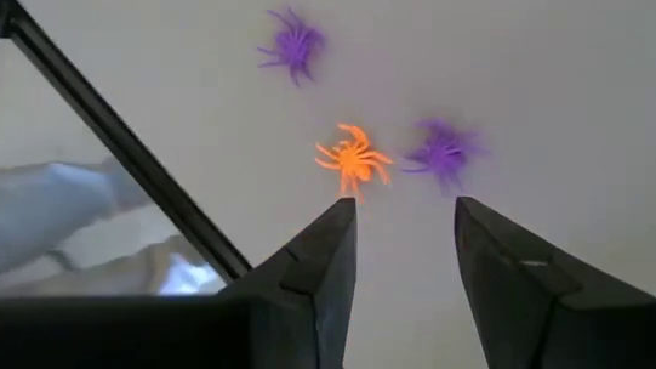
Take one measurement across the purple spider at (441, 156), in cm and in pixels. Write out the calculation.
Actual span ≈ 2.2 cm
Endpoints: (433, 175), (455, 127)
Apparent span = √((455 − 433)² + (175 − 127)²) = 53 px
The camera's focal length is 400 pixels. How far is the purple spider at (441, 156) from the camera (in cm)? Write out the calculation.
Depth = focal length × actual span ÷ apparent span = 400 × 2.2 ÷ 53 = 16.6 cm
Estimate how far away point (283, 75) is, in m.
0.18
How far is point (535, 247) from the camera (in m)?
0.07
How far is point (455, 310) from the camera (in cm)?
18.0
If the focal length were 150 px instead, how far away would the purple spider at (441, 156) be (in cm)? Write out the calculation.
Depth = focal length × actual span ÷ apparent span = 150 × 2.2 ÷ 53 = 6.2 cm
